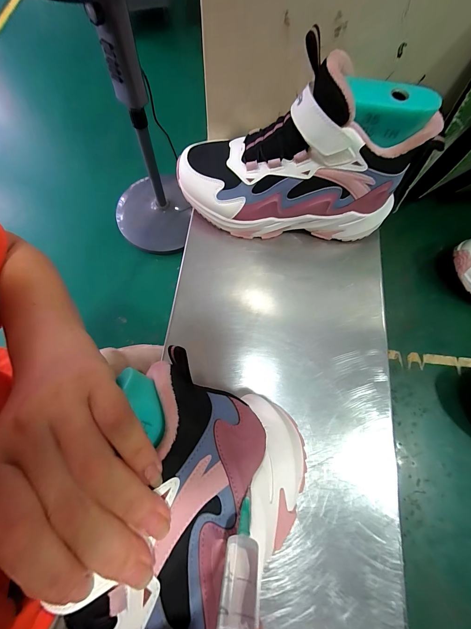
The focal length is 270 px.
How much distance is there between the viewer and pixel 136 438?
0.13m

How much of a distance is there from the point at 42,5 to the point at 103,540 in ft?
7.54

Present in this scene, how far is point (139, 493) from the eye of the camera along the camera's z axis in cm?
13.0

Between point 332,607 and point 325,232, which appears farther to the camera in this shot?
point 325,232

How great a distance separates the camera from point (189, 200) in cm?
30.4

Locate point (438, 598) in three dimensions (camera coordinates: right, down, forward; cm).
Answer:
(18.6, 25.9, 25.8)

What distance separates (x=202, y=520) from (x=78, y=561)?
62mm

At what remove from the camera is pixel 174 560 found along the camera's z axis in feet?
0.47

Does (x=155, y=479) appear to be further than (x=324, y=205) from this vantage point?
No

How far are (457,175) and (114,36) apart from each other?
2.440 ft

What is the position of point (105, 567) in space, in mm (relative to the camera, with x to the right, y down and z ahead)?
(-56, 109, 117)

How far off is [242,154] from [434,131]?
167 mm

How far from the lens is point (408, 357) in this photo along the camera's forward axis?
0.32 metres

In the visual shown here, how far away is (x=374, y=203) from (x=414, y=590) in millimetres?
371

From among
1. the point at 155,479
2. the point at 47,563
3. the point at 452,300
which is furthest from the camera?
the point at 452,300

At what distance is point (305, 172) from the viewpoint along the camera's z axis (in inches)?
9.91

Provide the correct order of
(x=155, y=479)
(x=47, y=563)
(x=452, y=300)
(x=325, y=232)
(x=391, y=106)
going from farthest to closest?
(x=452, y=300) > (x=325, y=232) > (x=391, y=106) > (x=155, y=479) > (x=47, y=563)

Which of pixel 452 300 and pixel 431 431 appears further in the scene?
pixel 452 300

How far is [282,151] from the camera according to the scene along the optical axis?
0.25 metres

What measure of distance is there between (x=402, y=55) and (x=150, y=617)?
41.6 cm

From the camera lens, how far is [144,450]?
0.14 m

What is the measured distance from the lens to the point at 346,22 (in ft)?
0.66

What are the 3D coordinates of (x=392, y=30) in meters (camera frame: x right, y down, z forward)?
(0.123, -0.223, 0.204)
